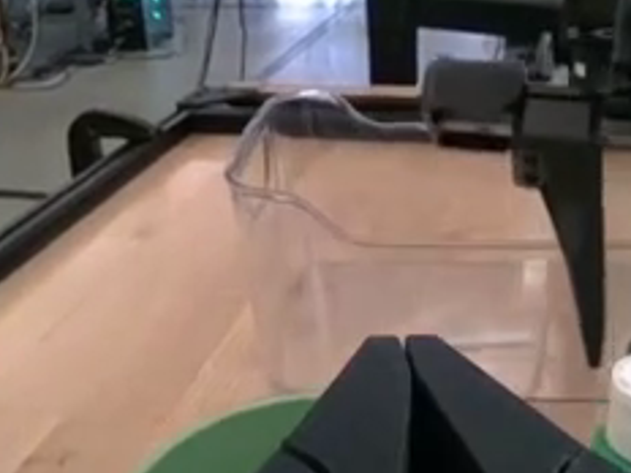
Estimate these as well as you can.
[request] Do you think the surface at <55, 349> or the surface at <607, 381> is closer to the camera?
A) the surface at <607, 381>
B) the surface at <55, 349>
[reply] A
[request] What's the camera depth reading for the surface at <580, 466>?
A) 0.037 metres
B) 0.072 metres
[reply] B
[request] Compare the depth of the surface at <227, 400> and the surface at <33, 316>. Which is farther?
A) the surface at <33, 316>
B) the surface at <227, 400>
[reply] A
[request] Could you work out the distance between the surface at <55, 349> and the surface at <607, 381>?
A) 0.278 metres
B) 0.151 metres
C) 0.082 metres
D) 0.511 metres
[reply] A
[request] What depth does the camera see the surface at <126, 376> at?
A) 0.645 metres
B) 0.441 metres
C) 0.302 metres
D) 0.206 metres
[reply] B
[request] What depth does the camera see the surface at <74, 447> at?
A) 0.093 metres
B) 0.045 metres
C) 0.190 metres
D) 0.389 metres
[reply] D
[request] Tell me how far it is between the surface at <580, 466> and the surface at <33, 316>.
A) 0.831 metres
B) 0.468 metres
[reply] B
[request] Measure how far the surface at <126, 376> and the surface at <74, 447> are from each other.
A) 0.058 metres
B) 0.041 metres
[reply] A
